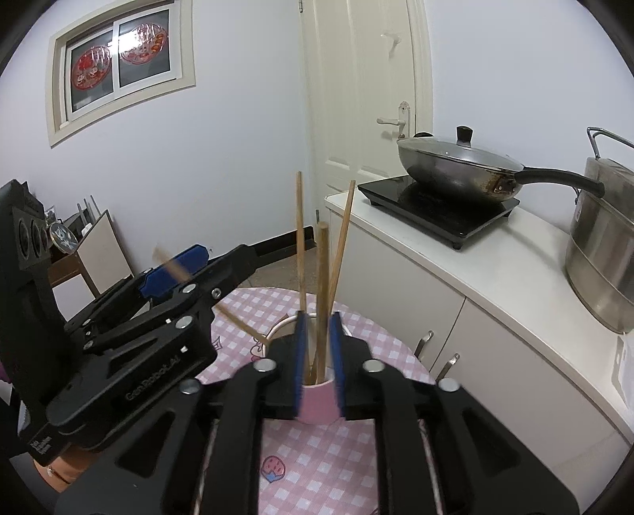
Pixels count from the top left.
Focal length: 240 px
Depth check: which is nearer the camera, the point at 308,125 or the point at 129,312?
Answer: point at 129,312
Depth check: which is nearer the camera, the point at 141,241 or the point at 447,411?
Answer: point at 447,411
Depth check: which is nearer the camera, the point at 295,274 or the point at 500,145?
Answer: point at 500,145
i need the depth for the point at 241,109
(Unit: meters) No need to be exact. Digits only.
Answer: 1.2
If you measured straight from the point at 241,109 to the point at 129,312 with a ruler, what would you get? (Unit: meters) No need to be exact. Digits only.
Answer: 1.5
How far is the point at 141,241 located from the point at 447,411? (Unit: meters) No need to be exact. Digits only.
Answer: 1.7
